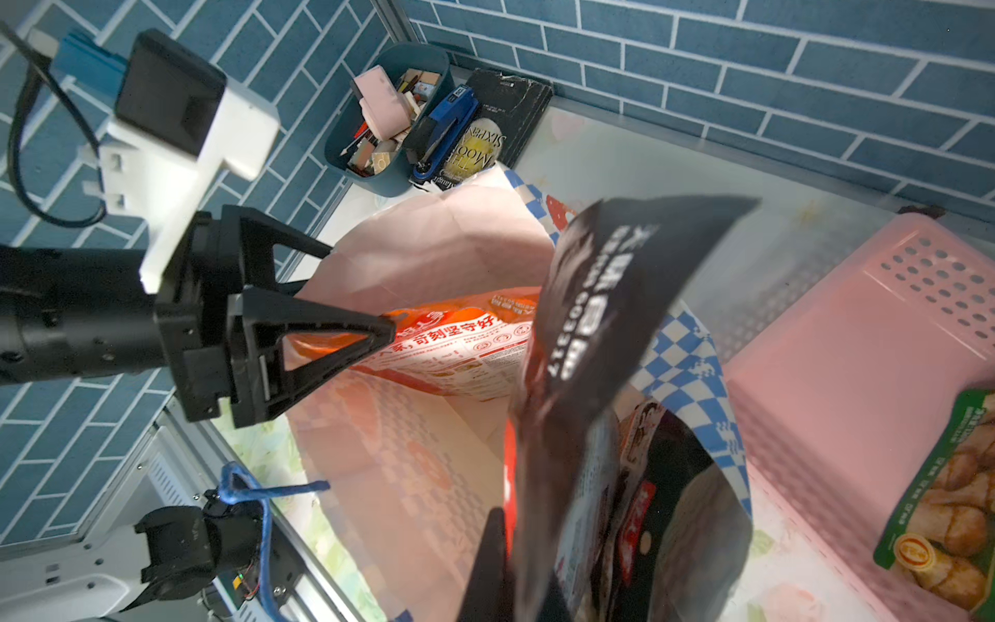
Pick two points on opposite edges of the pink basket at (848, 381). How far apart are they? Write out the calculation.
True size ≈ 29.0 cm
Edges: (837, 570), (877, 233)
Size in pixels = sqrt((877 - 837)^2 + (570 - 233)^2) = 339 px
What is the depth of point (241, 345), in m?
0.161
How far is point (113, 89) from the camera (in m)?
0.131
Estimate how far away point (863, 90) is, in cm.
34.0
